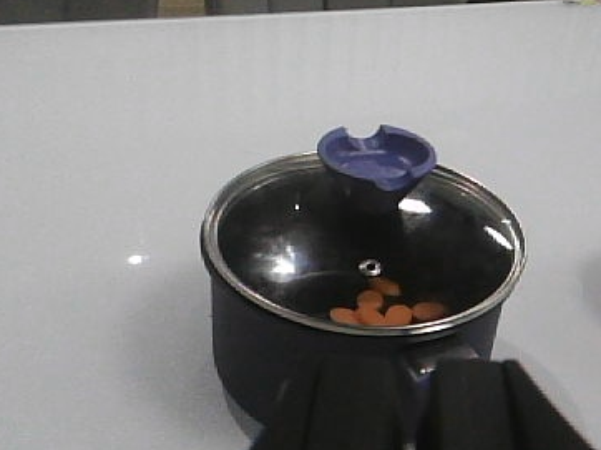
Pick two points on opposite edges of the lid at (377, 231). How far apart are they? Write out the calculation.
Real size ~ 17.0 cm
Endpoints: (201, 239), (518, 226)
Size in pixels = sqrt((518 - 201)**2 + (239 - 226)**2) = 317 px
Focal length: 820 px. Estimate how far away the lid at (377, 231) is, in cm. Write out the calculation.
Depth = focal length * real size / size in pixels = 820 * 17.0 / 317 = 44.0 cm
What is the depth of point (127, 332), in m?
0.486
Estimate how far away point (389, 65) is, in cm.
88.4
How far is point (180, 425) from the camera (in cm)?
43.2
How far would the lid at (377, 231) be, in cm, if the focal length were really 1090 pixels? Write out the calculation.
Depth = focal length * real size / size in pixels = 1090 * 17.0 / 317 = 58.5 cm
